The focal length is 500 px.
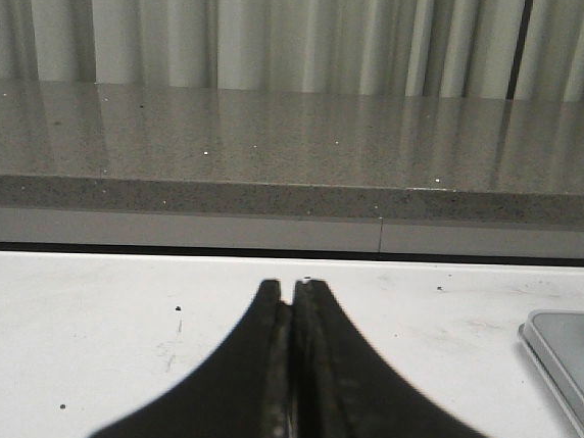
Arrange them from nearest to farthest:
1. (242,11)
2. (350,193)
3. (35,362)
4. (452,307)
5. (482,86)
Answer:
(35,362) < (452,307) < (350,193) < (242,11) < (482,86)

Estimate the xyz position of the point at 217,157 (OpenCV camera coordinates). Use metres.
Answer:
(-0.096, -0.080, 0.651)

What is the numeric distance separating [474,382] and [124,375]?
0.288 metres

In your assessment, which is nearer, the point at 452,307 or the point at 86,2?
the point at 452,307

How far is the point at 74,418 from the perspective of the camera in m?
0.373

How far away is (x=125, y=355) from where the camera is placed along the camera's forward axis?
43.8cm

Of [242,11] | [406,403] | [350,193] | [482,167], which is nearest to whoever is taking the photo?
[406,403]

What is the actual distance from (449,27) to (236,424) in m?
1.069

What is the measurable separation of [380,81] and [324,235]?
1.745 ft

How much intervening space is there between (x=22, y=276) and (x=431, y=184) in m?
0.467

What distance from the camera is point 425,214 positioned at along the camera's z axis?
1.920 feet

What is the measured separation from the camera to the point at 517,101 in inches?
42.06

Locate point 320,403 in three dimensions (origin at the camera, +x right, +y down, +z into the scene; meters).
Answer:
(0.004, 0.028, 0.076)

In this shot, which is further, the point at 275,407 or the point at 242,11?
the point at 242,11

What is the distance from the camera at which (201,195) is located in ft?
1.895

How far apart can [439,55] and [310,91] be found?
0.273 m

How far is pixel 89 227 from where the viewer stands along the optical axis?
1.970 feet

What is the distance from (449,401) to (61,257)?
0.447 metres

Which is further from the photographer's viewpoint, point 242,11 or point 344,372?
point 242,11

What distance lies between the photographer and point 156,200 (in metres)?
0.581

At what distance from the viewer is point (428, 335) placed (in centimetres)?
47.8

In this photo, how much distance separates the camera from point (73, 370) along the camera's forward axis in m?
0.419

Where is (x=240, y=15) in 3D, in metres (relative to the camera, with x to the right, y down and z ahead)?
(-0.101, -0.398, 0.973)
